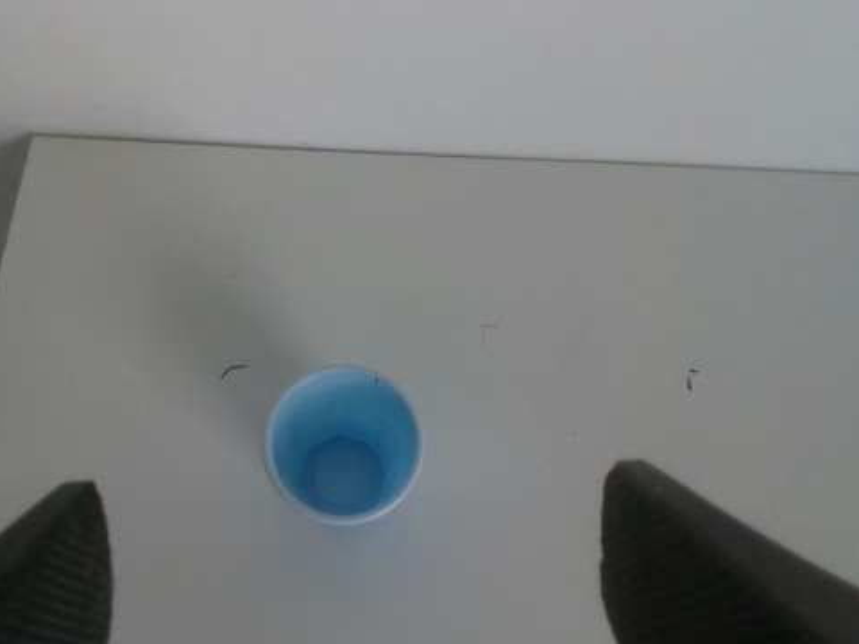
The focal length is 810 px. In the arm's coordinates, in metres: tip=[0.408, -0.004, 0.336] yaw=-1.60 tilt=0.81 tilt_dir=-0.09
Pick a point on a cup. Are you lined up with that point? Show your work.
Cup: at (344, 444)
Where the gripper would land if lowered vertically: below the image
Error right in the image ≈ 0.016 m
Error up in the image ≈ 0.109 m
Image right, in the arm's axes = (cos(yaw), sin(yaw)) = (cos(-1.60), sin(-1.60)) = (-0.029, -1.000)
Image up, in the arm's axes = (-sin(yaw), cos(yaw)) = (1.000, -0.029)
Move = error right * image right + error up * image up = 0.016 * (-0.029, -1.000) + 0.109 * (1.000, -0.029) = (0.109, -0.019) m
Goal = tip + move = (0.408, -0.004) + (0.109, -0.019) = (0.517, -0.023) m
Length of the move = sqrt(0.109^2 + (-0.019)^2) = 0.111 m
Lined up (within 0.02 m)? 0.111 >= 0.02, so no
